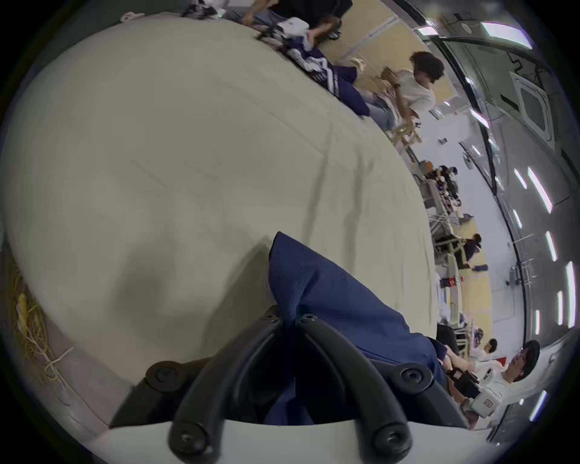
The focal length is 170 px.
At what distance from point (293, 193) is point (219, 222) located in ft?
0.34

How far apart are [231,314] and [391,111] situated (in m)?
1.53

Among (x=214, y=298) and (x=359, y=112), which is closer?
(x=214, y=298)

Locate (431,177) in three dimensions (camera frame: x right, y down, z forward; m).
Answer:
(3.760, -1.463, 3.391)

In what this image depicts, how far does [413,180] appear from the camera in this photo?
90.5cm

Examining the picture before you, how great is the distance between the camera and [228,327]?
132 millimetres

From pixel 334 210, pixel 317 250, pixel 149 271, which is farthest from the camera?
pixel 334 210

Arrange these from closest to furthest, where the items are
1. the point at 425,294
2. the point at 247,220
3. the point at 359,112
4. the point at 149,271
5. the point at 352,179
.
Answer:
the point at 149,271 → the point at 247,220 → the point at 352,179 → the point at 425,294 → the point at 359,112

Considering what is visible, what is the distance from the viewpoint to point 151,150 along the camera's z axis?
127mm

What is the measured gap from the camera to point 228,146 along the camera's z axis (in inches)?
7.19

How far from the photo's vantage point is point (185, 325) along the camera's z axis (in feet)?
0.37

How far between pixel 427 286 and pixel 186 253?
0.74 metres

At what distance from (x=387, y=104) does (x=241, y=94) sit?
1296 mm

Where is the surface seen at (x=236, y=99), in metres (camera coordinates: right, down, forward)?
(-0.085, -0.213, 0.213)

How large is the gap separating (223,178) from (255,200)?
0.04 meters

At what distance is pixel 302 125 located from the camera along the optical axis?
288 millimetres

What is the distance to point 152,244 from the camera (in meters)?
0.12

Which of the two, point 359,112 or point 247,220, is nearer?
point 247,220

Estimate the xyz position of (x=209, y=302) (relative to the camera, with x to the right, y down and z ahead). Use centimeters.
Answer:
(-6.9, 6.0, 13.1)

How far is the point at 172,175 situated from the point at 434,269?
1013 millimetres

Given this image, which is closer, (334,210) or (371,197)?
(334,210)

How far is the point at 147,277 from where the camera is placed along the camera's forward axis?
0.11 meters

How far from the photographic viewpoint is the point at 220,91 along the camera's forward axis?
20.0 centimetres
